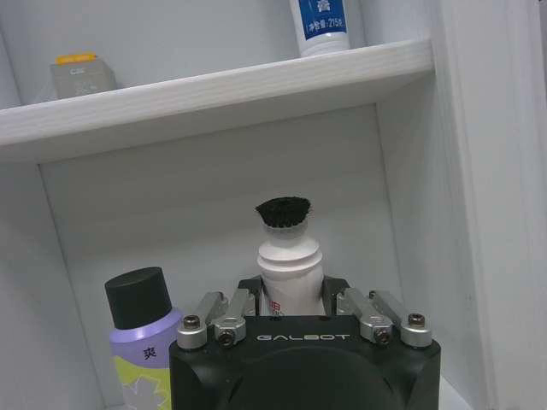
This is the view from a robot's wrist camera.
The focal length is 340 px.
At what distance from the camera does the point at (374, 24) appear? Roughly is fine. 0.23 m
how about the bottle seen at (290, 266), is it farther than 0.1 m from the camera yep
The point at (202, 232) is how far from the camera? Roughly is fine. 0.27 m
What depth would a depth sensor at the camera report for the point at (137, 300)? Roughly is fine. 0.19 m
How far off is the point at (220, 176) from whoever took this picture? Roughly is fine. 0.27 m
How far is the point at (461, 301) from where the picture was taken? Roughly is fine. 0.19 m
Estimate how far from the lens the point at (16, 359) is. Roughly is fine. 0.20 m
